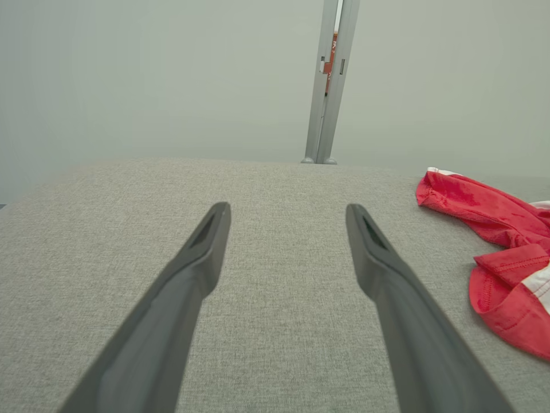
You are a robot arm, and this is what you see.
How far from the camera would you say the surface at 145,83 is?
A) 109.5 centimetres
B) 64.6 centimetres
B
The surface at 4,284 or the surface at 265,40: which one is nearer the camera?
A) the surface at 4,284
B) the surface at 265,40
A
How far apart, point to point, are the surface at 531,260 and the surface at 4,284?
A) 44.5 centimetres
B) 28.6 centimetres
A
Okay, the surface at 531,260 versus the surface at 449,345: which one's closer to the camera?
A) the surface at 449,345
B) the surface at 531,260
A
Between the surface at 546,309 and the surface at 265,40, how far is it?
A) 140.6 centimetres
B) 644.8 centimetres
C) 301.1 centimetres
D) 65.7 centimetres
D
